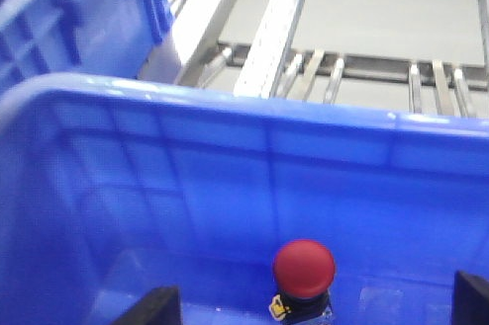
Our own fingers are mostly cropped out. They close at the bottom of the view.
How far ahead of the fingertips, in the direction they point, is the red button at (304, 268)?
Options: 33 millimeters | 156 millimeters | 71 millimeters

156 millimeters

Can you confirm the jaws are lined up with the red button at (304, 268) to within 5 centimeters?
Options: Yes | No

No

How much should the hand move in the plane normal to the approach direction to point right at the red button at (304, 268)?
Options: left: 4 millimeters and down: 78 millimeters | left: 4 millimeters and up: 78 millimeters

left: 4 millimeters and down: 78 millimeters

